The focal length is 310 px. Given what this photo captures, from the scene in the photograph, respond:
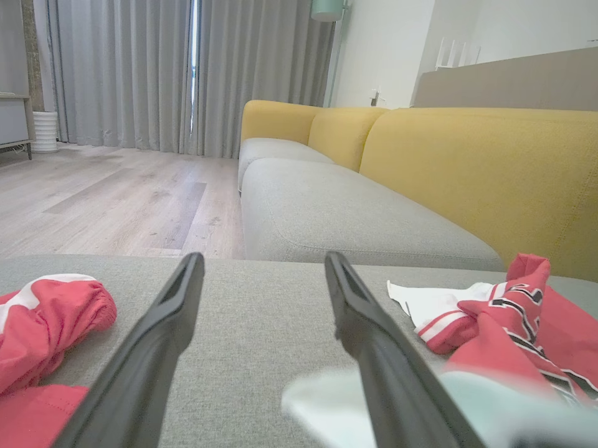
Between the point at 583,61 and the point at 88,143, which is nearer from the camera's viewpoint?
the point at 583,61

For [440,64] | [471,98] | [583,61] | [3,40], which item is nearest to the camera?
[583,61]

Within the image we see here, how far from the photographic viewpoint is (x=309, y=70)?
11.299 feet

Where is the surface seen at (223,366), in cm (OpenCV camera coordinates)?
(-6.0, 11.5, 23.3)

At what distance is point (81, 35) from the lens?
9.312 feet

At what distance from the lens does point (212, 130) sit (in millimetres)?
3419

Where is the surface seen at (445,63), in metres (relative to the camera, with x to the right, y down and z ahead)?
(0.792, -0.879, 1.774)

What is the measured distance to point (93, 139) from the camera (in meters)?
3.17

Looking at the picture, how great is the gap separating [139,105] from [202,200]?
81.28 inches

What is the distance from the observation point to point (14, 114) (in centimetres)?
196.3

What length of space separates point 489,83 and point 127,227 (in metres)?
1.68

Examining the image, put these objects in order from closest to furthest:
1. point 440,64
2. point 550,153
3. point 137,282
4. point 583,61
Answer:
1. point 137,282
2. point 550,153
3. point 583,61
4. point 440,64

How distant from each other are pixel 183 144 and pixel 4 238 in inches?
100.87

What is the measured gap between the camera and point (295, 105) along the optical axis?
2.76 metres

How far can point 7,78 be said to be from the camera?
7.338 ft

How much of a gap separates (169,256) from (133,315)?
938mm

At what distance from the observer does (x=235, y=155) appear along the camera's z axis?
354.7cm

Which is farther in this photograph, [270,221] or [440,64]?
[440,64]

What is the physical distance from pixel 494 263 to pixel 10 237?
1.63 meters

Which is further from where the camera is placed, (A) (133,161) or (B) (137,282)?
(A) (133,161)

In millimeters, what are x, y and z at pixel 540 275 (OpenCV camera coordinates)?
(219, 47, 295)

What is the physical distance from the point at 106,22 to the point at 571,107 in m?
3.73

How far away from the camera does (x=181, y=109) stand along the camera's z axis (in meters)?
3.29
